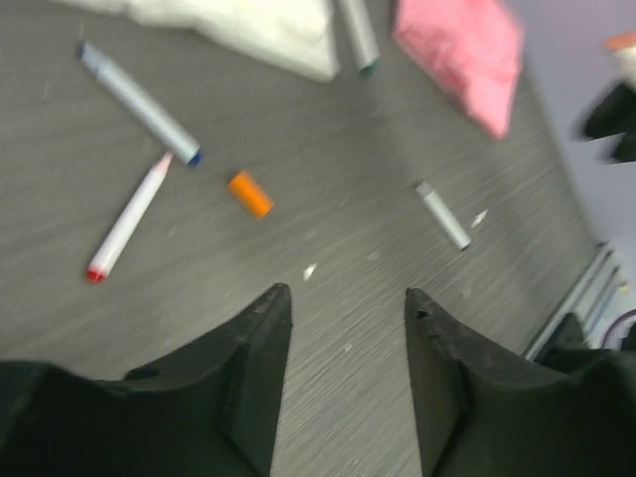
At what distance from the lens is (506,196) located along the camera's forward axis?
49.8 cm

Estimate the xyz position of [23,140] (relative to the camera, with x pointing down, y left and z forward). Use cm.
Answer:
(-4.9, 14.7, 22.6)

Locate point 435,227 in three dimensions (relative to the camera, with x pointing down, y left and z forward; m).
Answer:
(-0.011, -0.114, 0.406)

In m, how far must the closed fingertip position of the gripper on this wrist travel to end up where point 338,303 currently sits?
0.17

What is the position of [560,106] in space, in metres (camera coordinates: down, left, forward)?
(-0.198, -0.364, 0.613)

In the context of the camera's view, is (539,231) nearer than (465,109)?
No

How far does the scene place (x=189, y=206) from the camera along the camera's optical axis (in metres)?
0.27

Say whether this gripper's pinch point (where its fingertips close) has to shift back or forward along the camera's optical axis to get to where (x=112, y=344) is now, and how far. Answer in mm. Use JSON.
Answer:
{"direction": "forward", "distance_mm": 80}

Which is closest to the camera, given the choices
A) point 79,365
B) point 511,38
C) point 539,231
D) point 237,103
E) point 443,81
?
point 79,365

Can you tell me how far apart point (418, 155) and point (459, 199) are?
68 millimetres

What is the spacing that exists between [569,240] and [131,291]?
0.57 meters

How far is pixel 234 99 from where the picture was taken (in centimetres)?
30.5

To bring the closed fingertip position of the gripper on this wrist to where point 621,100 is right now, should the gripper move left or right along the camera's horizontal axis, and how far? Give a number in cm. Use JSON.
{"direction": "right", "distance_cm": 12.1}

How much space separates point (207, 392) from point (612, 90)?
7.85 inches

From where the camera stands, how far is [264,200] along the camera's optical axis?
0.29 m

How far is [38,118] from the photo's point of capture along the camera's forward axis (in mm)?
232

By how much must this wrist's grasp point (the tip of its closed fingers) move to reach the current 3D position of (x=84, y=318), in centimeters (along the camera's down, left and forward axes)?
(2.1, 12.7, 7.5)

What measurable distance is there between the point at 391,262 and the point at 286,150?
12.6cm

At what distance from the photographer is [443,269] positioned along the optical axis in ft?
1.31

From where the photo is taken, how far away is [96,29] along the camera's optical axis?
10.24 inches

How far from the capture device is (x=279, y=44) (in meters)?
0.32

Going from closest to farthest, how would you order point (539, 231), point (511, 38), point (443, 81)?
point (443, 81) → point (539, 231) → point (511, 38)

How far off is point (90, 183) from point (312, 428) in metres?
0.20

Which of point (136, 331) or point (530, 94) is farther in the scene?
point (530, 94)

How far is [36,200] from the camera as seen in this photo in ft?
0.73

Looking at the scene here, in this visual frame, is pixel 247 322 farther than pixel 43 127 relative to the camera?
No

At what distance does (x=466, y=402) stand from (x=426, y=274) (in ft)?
1.07
